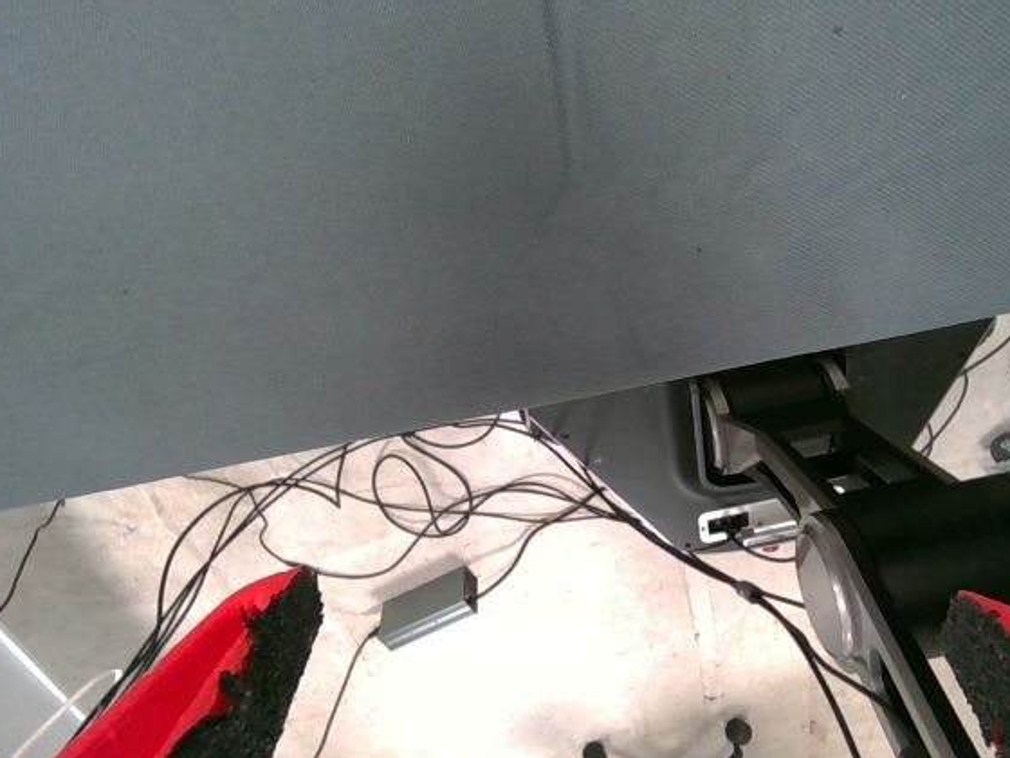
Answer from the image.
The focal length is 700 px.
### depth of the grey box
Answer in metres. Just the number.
1.42

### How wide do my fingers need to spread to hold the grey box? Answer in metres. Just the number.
0.09

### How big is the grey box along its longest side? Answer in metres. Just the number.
0.22

